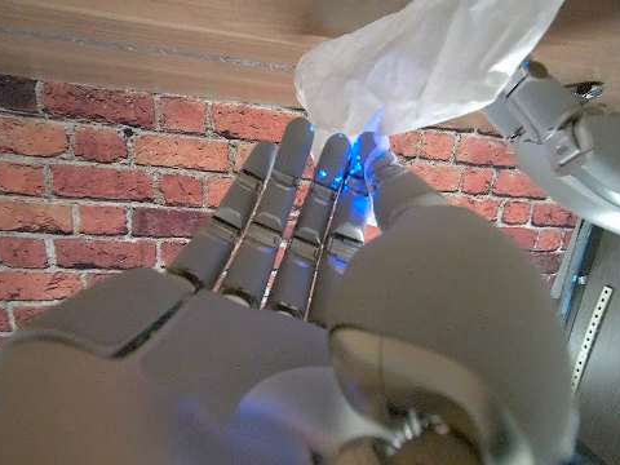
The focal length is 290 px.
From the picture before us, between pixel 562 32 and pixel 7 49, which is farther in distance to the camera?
pixel 7 49

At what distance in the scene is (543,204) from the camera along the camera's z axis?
0.814m

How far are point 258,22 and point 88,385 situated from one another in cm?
27.2

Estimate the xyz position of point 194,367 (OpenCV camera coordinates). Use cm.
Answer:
(-2.3, 2.5, 5.6)

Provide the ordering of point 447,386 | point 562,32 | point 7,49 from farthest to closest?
point 7,49
point 562,32
point 447,386

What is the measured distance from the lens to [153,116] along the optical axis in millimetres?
570

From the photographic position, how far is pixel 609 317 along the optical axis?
858 millimetres

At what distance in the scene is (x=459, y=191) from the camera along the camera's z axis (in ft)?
2.468

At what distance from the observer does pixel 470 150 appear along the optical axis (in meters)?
0.732

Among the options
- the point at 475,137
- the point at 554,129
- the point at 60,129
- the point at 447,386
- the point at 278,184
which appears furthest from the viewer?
the point at 475,137

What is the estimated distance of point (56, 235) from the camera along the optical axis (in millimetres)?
582

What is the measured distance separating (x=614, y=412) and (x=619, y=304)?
1.048ft

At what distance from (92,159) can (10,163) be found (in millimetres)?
138

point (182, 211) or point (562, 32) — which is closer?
point (562, 32)

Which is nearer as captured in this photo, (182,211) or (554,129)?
(554,129)

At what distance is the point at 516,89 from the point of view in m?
0.167

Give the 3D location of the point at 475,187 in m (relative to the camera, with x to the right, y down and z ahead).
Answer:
(0.434, -0.107, 0.759)

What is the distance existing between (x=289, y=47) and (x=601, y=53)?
0.279 m

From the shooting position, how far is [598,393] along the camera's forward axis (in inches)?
35.34

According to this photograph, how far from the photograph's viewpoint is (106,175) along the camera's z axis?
57.6cm

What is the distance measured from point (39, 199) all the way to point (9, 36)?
343mm

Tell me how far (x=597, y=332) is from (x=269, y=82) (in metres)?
1.160

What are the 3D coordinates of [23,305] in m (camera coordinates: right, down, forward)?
(-0.607, 0.143, 0.598)
